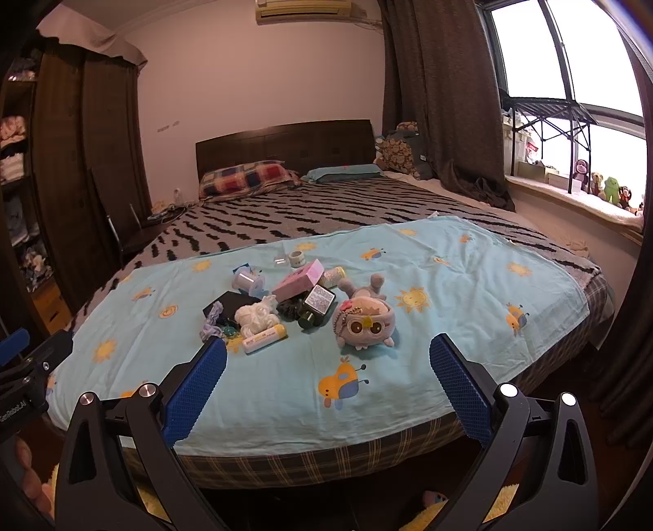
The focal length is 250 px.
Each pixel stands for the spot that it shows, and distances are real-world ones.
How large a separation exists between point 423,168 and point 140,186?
7.590 feet

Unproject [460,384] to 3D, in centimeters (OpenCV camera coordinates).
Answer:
(5.0, 4.3, 7.7)

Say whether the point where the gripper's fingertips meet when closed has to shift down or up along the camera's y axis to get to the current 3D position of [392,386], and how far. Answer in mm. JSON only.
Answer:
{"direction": "down", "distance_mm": 98}

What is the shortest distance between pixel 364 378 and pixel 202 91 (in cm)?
232.7

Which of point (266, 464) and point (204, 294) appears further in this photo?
point (204, 294)

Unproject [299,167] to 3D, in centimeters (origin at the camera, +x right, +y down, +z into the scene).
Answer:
(-21.1, -82.0, 192.2)

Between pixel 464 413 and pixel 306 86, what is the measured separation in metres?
2.29

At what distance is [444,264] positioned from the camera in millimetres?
479

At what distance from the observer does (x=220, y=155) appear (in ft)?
5.80

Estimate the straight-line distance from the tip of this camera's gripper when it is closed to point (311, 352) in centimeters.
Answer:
20.1

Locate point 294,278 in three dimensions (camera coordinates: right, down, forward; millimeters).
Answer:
(-53, 16, 417)

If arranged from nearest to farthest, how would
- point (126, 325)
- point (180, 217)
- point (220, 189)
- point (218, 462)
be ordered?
point (218, 462), point (126, 325), point (180, 217), point (220, 189)

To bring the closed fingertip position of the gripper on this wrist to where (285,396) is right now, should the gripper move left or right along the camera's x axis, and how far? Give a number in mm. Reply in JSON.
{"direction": "left", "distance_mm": 48}

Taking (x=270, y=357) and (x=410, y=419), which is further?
(x=270, y=357)

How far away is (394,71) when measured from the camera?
1627 millimetres

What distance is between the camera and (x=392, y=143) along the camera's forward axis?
68.81 inches

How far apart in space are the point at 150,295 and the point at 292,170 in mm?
1634

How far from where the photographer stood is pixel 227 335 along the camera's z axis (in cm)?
36.4

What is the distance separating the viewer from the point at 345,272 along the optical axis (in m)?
0.47

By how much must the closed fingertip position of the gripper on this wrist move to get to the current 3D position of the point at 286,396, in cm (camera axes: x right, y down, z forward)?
(-4.6, 10.9, 13.2)

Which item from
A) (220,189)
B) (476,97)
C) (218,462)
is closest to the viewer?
(218,462)

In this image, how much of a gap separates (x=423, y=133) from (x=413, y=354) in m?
1.68

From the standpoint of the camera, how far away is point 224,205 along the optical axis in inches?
57.10

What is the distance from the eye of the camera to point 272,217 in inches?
39.32

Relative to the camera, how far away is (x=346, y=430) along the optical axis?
0.786 feet

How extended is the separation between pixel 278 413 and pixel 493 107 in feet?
4.72

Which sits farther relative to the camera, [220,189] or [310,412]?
[220,189]
